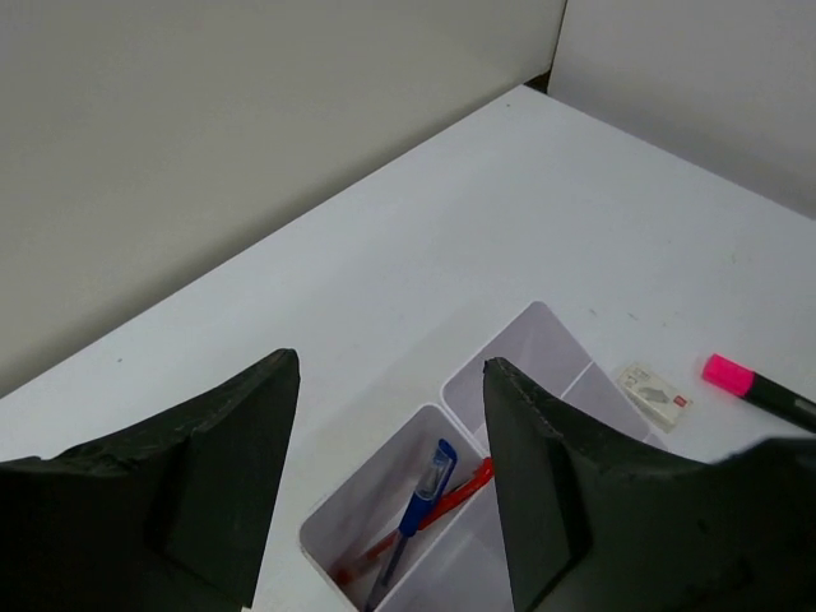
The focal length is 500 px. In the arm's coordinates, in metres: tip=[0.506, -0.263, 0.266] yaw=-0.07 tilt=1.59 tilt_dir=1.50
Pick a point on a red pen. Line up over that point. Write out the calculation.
Red pen: pixel (462, 491)
Where the gripper would land: (394, 538)
Offset right in the image ≈ 0.035 m
Offset up in the image ≈ 0.013 m
Image right, in the arm's axes = (cos(yaw), sin(yaw)) = (cos(-0.07), sin(-0.07)) = (0.998, -0.070)
Image up, in the arm's axes = (-sin(yaw), cos(yaw)) = (0.070, 0.998)
Move = offset right · image right + offset up · image up = 0.035 · (0.998, -0.070) + 0.013 · (0.070, 0.998) = (0.036, 0.011) m
New position = tip + move = (0.506, -0.263) + (0.036, 0.011) = (0.542, -0.252) m
Length of the move = √(0.036² + 0.011²) = 0.038 m
Lined up to begin with (within 0.02 m)? 0.038 ≥ 0.02, so no
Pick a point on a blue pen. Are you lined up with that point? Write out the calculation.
Blue pen: pixel (423, 495)
Where the gripper would land: (394, 538)
Offset right in the image ≈ 0.015 m
Offset up in the image ≈ 0.013 m
Image right, in the arm's axes = (cos(yaw), sin(yaw)) = (cos(-0.07), sin(-0.07)) = (0.998, -0.070)
Image up, in the arm's axes = (-sin(yaw), cos(yaw)) = (0.070, 0.998)
Move = offset right · image right + offset up · image up = 0.015 · (0.998, -0.070) + 0.013 · (0.070, 0.998) = (0.016, 0.012) m
New position = tip + move = (0.506, -0.263) + (0.016, 0.012) = (0.522, -0.251) m
Length of the move = √(0.016² + 0.012²) = 0.02000 m
Lined up (within 0.02 m)? 0.02000 ≥ 0.02, so no
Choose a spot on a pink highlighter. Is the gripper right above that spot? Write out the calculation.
Pink highlighter: pixel (752, 381)
Where the gripper would land: (394, 538)
Offset right in the image ≈ 0.290 m
Offset up in the image ≈ 0.141 m
Image right, in the arm's axes = (cos(yaw), sin(yaw)) = (cos(-0.07), sin(-0.07)) = (0.998, -0.070)
Image up, in the arm's axes = (-sin(yaw), cos(yaw)) = (0.070, 0.998)
Move = offset right · image right + offset up · image up = 0.290 · (0.998, -0.070) + 0.141 · (0.070, 0.998) = (0.299, 0.120) m
New position = tip + move = (0.506, -0.263) + (0.299, 0.120) = (0.805, -0.143) m
Length of the move = √(0.299² + 0.120²) = 0.322 m
Lined up (within 0.02 m)? 0.322 ≥ 0.02, so no
